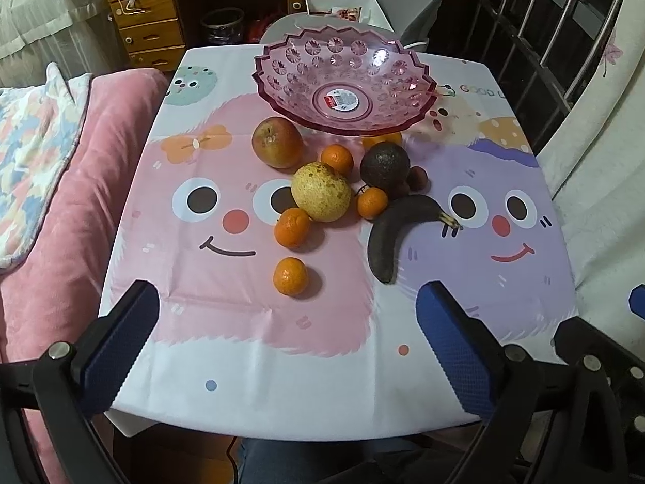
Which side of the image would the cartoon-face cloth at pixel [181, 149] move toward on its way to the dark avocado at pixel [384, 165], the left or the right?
right
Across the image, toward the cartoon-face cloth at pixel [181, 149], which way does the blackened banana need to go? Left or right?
left
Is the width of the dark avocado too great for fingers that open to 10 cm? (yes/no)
No
